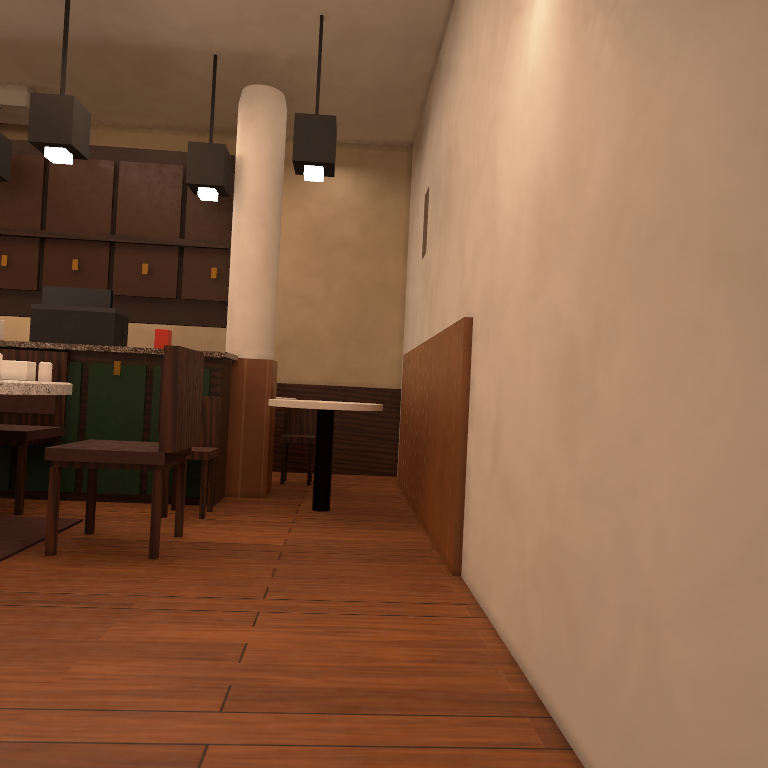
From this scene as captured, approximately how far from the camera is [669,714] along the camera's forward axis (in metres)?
1.040

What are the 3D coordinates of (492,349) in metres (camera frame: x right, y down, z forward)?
(0.415, -0.132, 2.418)

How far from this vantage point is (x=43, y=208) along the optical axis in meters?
4.839

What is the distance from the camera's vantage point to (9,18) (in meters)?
4.299

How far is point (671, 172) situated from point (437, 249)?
3004 millimetres

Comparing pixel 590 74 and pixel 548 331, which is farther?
pixel 548 331

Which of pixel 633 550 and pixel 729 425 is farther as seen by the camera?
pixel 633 550

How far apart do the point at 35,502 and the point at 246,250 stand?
7.130 ft

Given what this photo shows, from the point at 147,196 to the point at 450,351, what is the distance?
9.962 feet

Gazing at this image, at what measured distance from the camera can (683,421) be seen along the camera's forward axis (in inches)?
41.00

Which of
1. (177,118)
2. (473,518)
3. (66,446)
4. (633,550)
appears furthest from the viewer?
(177,118)

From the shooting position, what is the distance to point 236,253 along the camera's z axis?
15.082ft

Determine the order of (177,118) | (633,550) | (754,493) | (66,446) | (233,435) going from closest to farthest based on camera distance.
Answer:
(754,493) → (633,550) → (66,446) → (233,435) → (177,118)

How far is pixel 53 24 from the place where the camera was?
4346 mm

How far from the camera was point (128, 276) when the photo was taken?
190.60 inches

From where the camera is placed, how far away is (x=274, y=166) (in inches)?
182.38

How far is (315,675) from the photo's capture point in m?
1.749

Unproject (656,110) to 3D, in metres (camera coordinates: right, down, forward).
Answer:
(0.513, -0.515, 1.189)

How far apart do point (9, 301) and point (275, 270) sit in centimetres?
206.7

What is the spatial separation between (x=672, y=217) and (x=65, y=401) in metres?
3.929

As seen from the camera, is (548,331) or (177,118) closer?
(548,331)

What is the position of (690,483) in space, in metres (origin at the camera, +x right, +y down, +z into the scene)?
(0.491, 0.159, 1.011)

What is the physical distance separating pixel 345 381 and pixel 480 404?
3624mm
